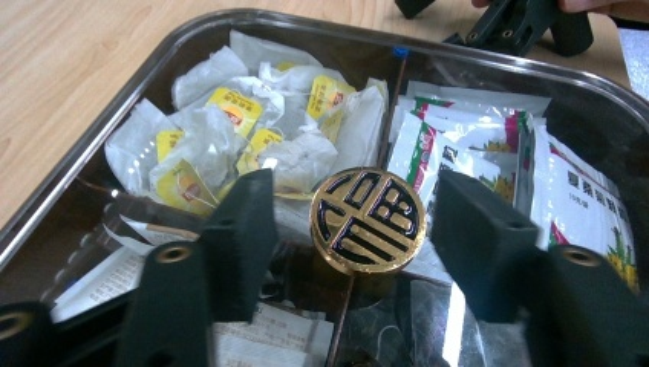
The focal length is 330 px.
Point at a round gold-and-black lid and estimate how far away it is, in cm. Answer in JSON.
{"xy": [368, 220], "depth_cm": 9.3}
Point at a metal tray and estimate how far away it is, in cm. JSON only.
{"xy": [69, 190], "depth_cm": 13.7}
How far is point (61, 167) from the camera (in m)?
0.137
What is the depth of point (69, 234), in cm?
14.3
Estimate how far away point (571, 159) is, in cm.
15.2
